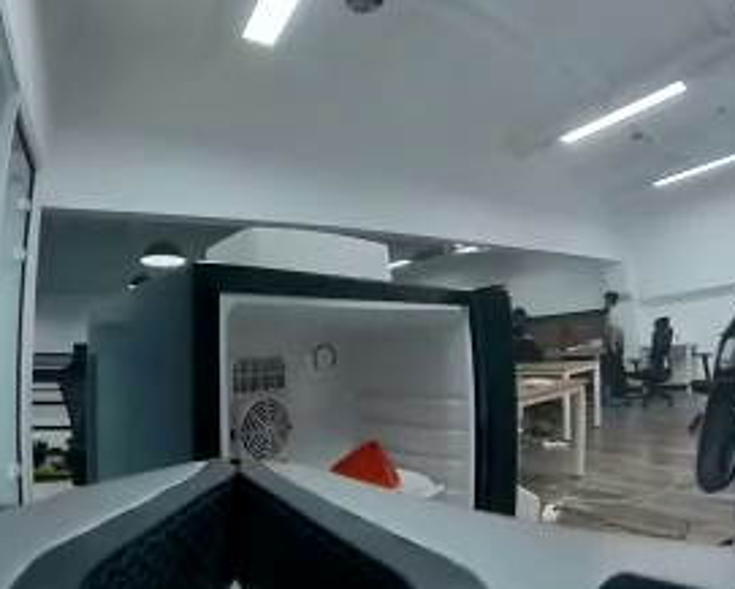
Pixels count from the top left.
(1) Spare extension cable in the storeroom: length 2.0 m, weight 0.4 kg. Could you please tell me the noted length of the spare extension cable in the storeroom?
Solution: The spare extension cable is noted as 2.0 m long.
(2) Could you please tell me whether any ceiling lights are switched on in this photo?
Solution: Yes, several ceiling lights are switched on.
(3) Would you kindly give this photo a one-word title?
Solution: Workspace
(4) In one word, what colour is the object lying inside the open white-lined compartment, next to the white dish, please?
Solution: Red
(5) depth from camera for the fridge at <337, 373>
Solution: 66cm
